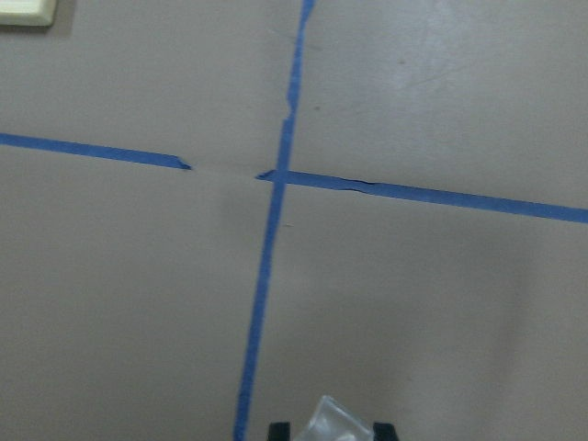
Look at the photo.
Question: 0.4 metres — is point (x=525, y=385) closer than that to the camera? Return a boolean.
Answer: True

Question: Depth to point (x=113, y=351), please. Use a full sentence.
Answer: The image puts point (x=113, y=351) at a depth of 0.328 metres.

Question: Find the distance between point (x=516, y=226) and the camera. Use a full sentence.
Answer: The camera is separated from point (x=516, y=226) by 0.295 metres.

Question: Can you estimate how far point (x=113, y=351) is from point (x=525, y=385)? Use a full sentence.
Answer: Point (x=525, y=385) and point (x=113, y=351) are 0.298 metres apart.

